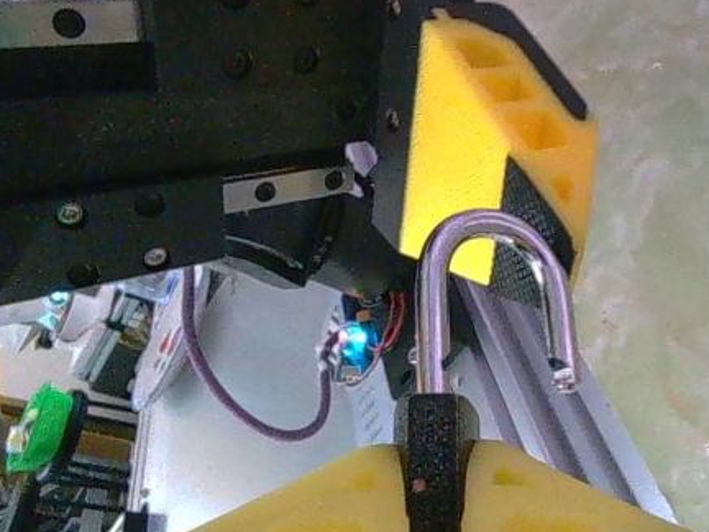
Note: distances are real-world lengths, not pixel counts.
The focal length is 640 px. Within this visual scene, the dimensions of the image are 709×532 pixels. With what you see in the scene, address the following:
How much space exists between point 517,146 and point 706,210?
177 millimetres

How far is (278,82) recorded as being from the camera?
0.15m

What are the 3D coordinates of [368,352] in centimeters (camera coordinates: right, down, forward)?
(1.0, 5.8, 44.3)

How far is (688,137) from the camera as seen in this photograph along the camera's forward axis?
26.9cm

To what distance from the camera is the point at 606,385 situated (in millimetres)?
267

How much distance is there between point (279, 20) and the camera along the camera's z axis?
0.14 metres

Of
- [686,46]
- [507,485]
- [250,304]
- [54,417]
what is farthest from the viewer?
[54,417]

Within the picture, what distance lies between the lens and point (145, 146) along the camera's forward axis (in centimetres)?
14.3

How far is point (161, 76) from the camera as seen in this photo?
136mm

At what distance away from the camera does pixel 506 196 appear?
0.12 meters

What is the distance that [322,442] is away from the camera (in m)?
0.47

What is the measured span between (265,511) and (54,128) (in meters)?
0.09

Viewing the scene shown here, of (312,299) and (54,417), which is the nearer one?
(312,299)

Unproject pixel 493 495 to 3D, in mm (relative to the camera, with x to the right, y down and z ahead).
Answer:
(16, 27, 75)

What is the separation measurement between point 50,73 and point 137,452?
83.3 cm

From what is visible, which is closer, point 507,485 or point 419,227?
point 507,485

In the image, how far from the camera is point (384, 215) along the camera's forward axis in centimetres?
17.0

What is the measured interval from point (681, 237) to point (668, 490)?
0.10m

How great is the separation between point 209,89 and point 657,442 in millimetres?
206

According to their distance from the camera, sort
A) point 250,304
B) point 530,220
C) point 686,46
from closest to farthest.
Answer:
1. point 530,220
2. point 686,46
3. point 250,304

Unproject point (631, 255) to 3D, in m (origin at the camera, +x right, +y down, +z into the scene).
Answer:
(0.125, -0.005, 0.277)

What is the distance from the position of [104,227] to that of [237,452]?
487 millimetres
